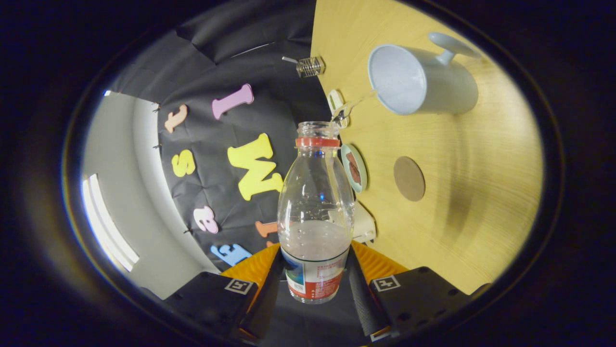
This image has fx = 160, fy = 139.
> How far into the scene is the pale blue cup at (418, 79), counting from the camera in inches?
3.8 inches
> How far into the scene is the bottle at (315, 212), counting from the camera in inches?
3.7 inches
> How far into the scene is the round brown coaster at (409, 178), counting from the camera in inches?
11.5 inches
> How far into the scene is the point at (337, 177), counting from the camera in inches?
3.9 inches
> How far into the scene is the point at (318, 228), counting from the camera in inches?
3.8 inches
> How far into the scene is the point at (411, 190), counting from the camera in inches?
11.8 inches
